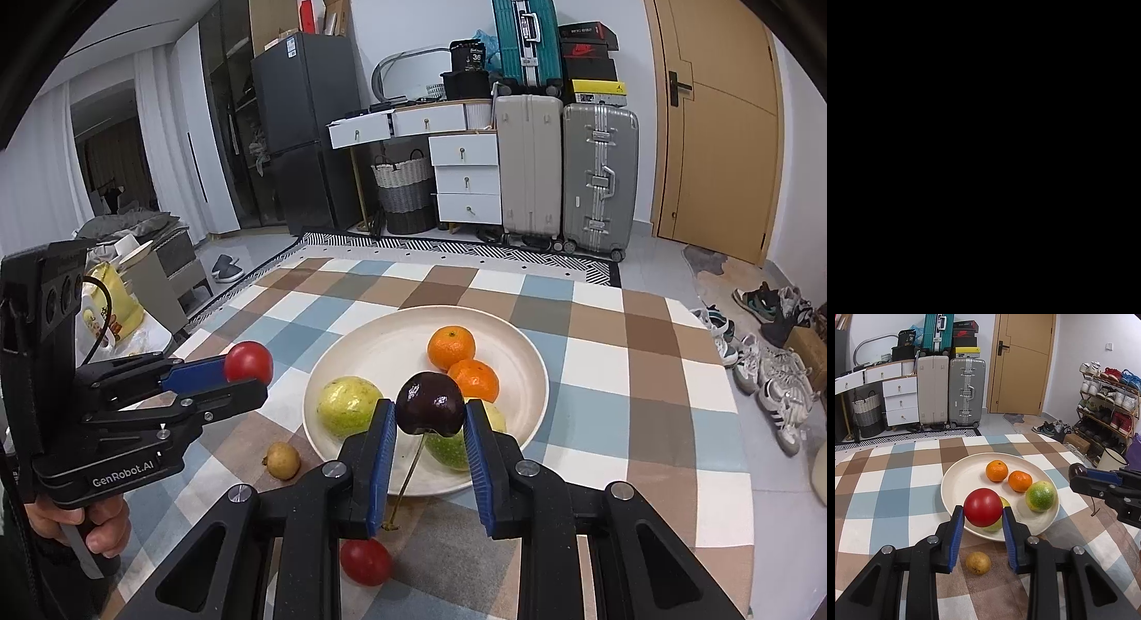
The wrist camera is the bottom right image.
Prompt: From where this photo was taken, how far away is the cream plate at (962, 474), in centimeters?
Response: That's 28.5 cm.

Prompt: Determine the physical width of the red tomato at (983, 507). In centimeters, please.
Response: Just about 3.0 cm.

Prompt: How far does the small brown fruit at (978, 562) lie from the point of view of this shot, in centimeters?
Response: Close to 14.6 cm.

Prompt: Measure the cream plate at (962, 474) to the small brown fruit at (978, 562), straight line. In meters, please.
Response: My estimate is 0.170 m.

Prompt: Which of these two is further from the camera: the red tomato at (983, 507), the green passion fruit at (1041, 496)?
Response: The green passion fruit is the more distant one.

